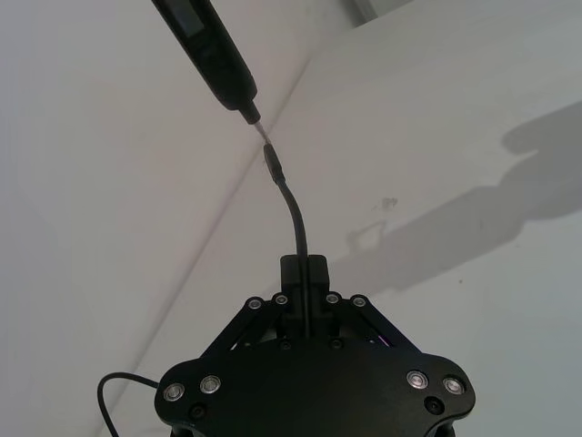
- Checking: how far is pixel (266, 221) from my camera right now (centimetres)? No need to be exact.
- 48 cm
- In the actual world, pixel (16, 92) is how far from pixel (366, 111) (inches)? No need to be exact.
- 18 in
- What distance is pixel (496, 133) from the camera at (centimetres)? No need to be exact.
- 38 cm
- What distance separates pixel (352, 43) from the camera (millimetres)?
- 787 mm
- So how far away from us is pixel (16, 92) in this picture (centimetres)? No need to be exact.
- 41 cm
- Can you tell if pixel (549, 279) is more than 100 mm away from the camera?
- Yes
